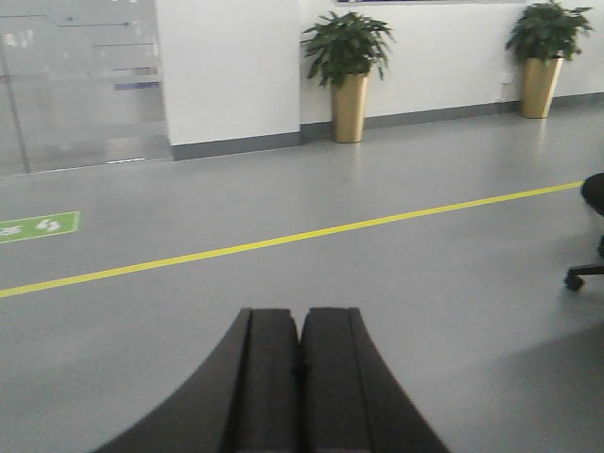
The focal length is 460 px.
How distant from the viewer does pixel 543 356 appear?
1.414 m

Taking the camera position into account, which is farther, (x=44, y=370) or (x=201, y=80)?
(x=201, y=80)

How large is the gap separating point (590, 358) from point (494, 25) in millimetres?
3503

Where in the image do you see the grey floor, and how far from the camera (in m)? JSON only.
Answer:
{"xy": [425, 274], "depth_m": 1.851}

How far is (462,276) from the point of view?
182.2 cm

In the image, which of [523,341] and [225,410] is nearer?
[225,410]

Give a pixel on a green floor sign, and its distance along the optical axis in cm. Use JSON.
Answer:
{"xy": [41, 226], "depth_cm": 234.8}

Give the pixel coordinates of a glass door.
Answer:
(80, 86)

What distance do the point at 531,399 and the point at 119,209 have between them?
2061mm

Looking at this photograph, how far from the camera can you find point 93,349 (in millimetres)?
1484

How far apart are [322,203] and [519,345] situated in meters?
1.277

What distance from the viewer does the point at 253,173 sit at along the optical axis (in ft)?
9.937

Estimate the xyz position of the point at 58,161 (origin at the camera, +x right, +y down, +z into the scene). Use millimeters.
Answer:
(-1561, -291, 3133)

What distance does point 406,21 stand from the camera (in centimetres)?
380.7

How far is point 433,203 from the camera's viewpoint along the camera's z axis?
2483mm

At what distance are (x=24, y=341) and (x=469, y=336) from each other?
4.723 ft

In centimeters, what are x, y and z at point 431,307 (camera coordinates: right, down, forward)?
(48.9, 35.8, 164.9)

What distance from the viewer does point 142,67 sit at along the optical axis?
123.23 inches

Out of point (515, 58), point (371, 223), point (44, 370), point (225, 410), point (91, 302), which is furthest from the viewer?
point (515, 58)

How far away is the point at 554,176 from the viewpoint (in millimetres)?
2829
